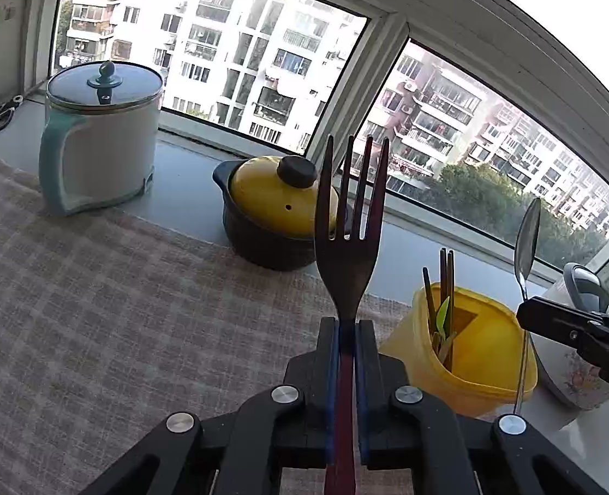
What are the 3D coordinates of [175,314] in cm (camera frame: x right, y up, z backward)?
(-13.9, -7.1, -33.8)

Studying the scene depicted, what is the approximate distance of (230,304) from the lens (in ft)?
1.22

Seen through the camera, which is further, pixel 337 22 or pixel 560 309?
pixel 337 22

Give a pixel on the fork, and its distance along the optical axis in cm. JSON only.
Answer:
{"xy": [348, 272], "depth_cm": 12.9}

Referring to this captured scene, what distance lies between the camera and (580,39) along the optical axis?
36.4 cm

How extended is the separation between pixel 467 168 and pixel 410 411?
62.7cm

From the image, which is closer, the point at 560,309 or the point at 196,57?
the point at 560,309

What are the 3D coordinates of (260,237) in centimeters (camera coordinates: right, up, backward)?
(-5.0, 1.2, -37.9)

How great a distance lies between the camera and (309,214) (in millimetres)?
391

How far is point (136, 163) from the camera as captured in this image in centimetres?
39.3

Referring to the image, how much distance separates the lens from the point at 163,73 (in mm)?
529

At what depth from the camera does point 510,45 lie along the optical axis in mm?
363

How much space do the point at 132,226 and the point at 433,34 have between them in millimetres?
497

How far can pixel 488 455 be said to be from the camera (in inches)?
2.27

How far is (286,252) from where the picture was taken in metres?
0.39

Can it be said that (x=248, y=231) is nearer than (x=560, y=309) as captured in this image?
No

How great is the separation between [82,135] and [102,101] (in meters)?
0.04

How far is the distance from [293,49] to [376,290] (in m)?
0.41
